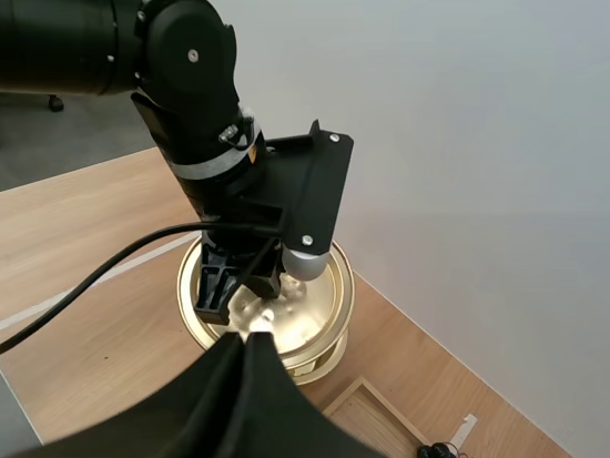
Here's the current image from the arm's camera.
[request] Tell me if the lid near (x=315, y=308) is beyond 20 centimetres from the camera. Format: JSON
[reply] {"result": true}
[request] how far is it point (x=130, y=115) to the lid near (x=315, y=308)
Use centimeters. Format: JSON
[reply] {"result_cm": 196.0}
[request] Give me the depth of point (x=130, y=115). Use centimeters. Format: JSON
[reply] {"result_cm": 206.8}
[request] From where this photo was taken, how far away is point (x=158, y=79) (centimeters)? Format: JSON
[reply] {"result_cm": 20.9}
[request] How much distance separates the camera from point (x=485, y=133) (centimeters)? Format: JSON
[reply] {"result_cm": 45.6}
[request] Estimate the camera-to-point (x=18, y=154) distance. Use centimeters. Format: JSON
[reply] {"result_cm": 169.7}
